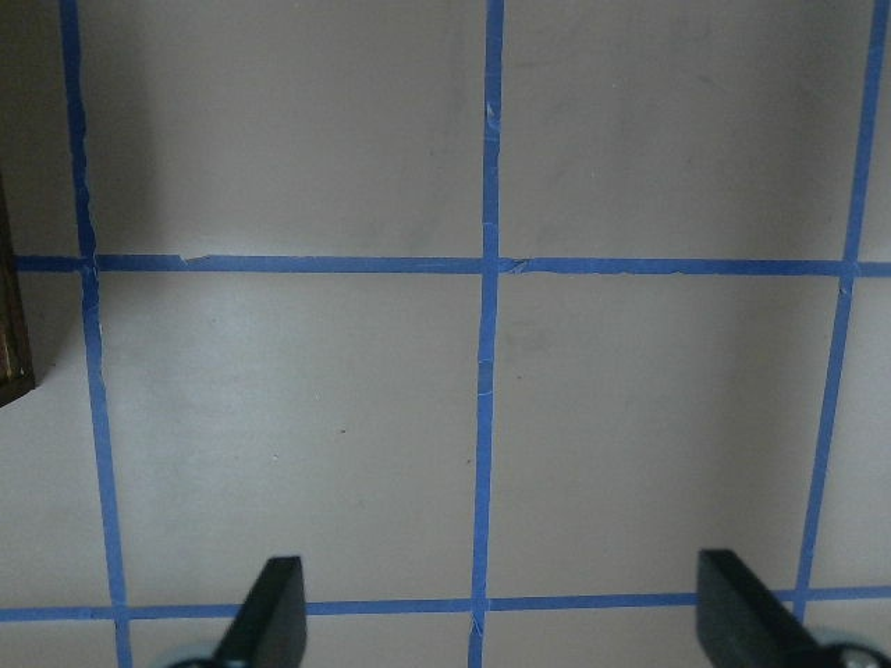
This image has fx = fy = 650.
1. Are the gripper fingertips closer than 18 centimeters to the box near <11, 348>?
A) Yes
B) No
B) No
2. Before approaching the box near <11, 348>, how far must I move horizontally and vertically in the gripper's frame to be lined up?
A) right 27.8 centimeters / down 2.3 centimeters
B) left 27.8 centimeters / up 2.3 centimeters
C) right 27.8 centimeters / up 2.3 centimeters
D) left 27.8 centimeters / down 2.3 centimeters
B) left 27.8 centimeters / up 2.3 centimeters
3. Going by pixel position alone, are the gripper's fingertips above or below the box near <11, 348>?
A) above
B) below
B) below
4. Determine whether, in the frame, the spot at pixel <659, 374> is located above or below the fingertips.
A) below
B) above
B) above
